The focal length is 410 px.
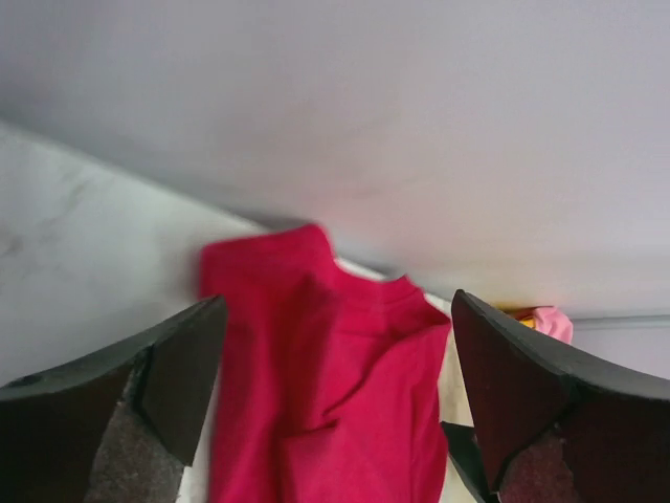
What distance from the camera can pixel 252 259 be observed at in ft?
0.59

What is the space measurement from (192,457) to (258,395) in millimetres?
49

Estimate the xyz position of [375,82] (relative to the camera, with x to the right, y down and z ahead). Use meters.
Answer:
(0.009, -0.043, 0.102)

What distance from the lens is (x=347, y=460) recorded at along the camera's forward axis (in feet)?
0.69

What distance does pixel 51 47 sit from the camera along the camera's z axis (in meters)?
0.09

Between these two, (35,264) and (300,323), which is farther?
(300,323)

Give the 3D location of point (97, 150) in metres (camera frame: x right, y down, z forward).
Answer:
(-0.080, -0.034, 0.133)

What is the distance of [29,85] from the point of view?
10.2cm

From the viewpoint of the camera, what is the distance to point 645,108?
0.384 feet

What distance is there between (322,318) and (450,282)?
0.697 ft

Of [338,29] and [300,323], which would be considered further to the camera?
[300,323]

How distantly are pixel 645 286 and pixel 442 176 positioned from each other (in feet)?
1.35

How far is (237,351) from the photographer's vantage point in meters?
0.16

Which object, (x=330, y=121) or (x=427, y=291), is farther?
(x=427, y=291)

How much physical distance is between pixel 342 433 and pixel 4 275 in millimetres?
159

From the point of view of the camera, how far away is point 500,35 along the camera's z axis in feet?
0.29

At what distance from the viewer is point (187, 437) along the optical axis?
11.3 cm
